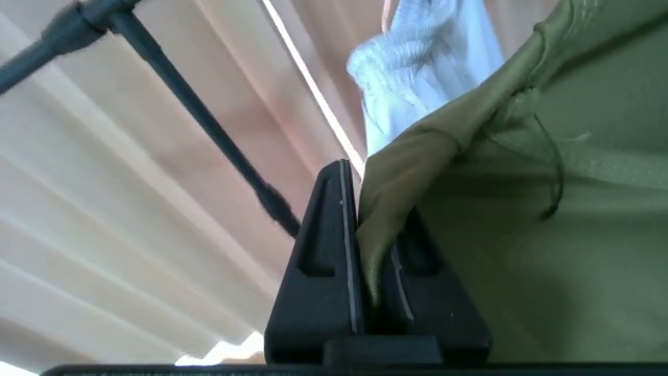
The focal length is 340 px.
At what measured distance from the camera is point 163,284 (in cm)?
100.8

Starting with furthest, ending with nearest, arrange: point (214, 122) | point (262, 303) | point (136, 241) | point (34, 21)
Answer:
point (262, 303), point (136, 241), point (34, 21), point (214, 122)

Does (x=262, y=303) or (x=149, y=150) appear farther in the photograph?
(x=262, y=303)

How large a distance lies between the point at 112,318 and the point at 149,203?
0.53 meters

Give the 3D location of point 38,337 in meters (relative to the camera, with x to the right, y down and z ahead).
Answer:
(-0.952, 0.500, 1.078)

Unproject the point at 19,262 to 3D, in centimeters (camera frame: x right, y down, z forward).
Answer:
(-82.1, 20.6, 87.4)

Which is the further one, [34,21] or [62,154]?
[62,154]

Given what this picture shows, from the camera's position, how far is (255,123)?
2.369ft

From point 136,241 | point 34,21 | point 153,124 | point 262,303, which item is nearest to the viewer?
point 34,21

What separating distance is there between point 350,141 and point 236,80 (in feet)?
0.88

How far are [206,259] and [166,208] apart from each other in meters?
0.21

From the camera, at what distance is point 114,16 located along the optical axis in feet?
0.96

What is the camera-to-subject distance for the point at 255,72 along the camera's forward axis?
650 millimetres

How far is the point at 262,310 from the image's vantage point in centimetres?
118.0

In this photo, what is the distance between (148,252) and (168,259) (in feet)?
0.19

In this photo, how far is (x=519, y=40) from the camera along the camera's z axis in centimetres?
66.6

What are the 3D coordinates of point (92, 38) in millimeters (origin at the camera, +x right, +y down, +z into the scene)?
(-219, -135, 306)

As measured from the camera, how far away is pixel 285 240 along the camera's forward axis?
976 mm

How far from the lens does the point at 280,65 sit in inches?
24.59

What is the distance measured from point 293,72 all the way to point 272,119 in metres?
0.13

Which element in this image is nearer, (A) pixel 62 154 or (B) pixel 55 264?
(A) pixel 62 154

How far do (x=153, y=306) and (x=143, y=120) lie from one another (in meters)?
0.68

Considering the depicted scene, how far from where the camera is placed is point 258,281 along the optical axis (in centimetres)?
107.7
